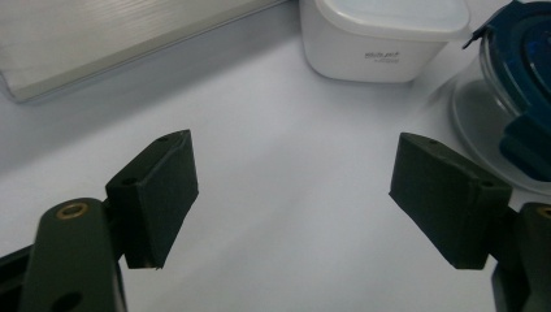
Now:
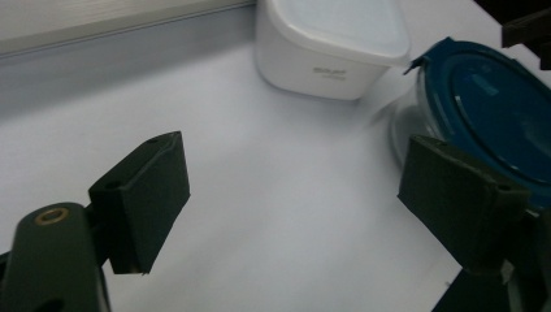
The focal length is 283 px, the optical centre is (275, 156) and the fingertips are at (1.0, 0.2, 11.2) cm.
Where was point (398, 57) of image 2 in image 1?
[456, 31]
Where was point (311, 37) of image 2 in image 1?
[360, 21]
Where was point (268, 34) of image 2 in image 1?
[314, 25]
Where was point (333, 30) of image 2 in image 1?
[384, 12]
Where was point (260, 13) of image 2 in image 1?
[304, 5]
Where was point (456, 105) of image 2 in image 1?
[532, 73]
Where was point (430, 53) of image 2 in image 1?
[494, 21]
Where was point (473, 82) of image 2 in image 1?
[549, 46]
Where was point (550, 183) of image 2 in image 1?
out of view
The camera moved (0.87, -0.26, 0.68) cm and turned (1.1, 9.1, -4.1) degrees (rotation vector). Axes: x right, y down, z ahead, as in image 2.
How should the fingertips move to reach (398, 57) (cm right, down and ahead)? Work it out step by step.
Match in image 1: (456, 31)
Lens distortion: small
With the camera's turn undone = (456, 31) rotated by (-1.1, -9.1, 4.1) degrees = (404, 58)
Disparity in x = 404 − 398 = 6 px, too small to triangulate
Depth ≈ 20.3 cm
Right of the camera = (x − centre x) × depth ÷ focal length = (398 − 275) × 20.3 ÷ 283 = 8.8 cm
Down from the camera = (y − centre y) × depth ÷ focal length = (57 − 156) × 20.3 ÷ 283 = -7.1 cm
Offset = (right, down, depth) − fingertips = (8.8, -7.1, 20.3) − (1.0, 0.2, 11.2) = (7.8, -7.3, 9.1) cm
Between the fingers? no
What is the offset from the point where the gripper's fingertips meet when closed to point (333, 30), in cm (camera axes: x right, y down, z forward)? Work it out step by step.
Match in image 1: (384, 12)
Lens distortion: small
With the camera's turn undone = (384, 12) rotated by (-1.1, -9.1, 4.1) degrees = (343, 32)
Disparity in x = 343 − 333 = 10 px
Pixels from centre = 343 − 275 = 68 px
Depth = (focal length × move right − pixels from centre × move ahead) ÷ disparity = (283 × 0.87 − 68 × 0.68) ÷ 10 = (246.21 − 46.24) ÷ 10 = 199.97 ÷ 10 = 20.0 cm
Right of the camera = (x − centre x) × depth ÷ focal length = (333 − 275) × 20.0 ÷ 283 = 4.1 cm
Down from the camera = (y − centre y) × depth ÷ focal length = (30 − 156) × 20.0 ÷ 283 = -8.9 cm
Offset = (right, down, depth) − fingertips = (4.1, -8.9, 20.0) − (1.0, 0.2, 11.2) = (3.1, -9.1, 8.8) cm
Between the fingers? no
